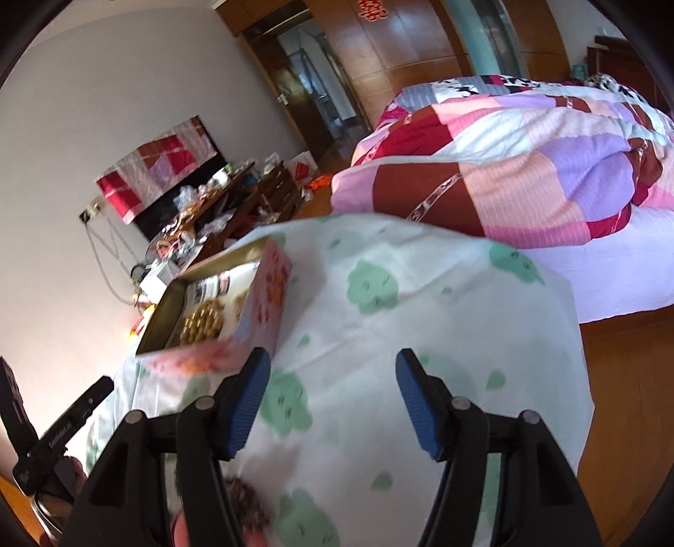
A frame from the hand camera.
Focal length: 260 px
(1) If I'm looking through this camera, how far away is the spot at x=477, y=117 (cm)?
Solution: 42.9 centimeters
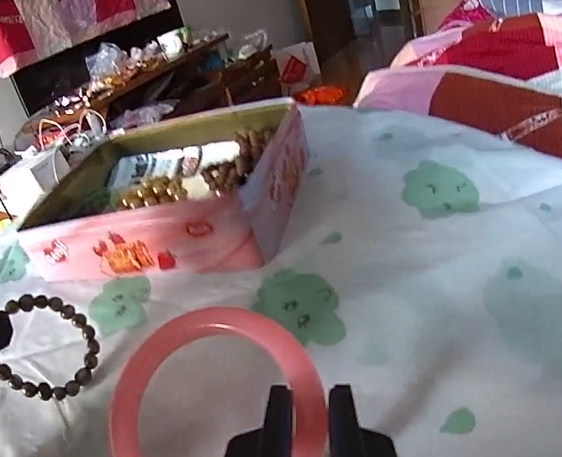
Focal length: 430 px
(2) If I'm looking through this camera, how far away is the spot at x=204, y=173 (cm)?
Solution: 30.6 centimeters
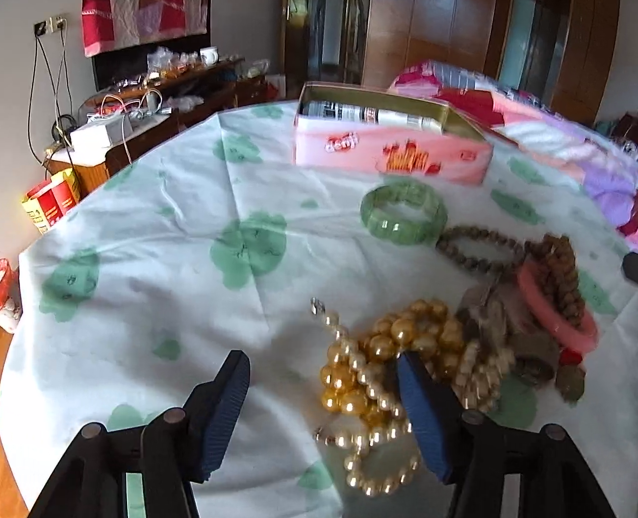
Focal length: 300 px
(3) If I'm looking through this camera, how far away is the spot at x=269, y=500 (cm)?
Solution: 7.8 centimeters
